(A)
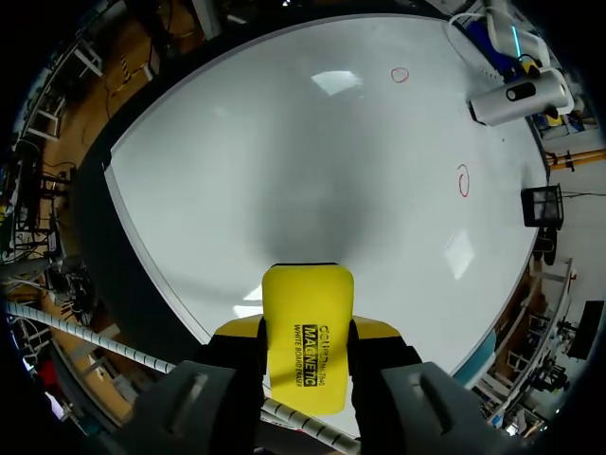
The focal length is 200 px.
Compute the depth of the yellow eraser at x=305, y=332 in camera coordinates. Estimated at 9.6 centimeters.
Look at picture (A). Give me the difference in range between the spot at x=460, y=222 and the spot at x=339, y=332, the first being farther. Roughly 9.7 centimeters farther from the camera.
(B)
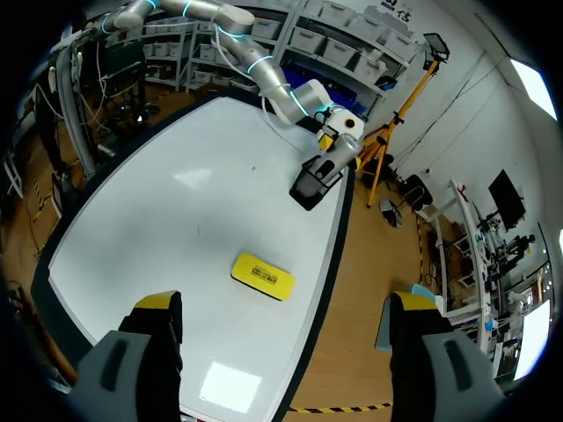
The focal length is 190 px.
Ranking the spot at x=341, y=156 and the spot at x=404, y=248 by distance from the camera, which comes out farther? The spot at x=404, y=248.
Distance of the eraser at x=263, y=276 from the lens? It's about 30.6 centimeters away.
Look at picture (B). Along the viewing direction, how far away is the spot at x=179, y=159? About 40.6 centimeters from the camera.
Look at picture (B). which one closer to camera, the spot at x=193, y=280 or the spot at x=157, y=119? The closer one is the spot at x=193, y=280.
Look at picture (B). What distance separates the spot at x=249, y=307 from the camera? Its depth is about 29.4 centimeters.
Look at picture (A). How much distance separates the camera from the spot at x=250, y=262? Roughly 17.0 centimeters.
